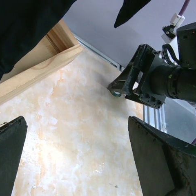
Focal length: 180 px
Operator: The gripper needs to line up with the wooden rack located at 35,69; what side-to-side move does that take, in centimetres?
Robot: Left 6.0 cm.
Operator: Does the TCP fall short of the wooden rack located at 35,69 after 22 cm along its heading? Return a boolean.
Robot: False
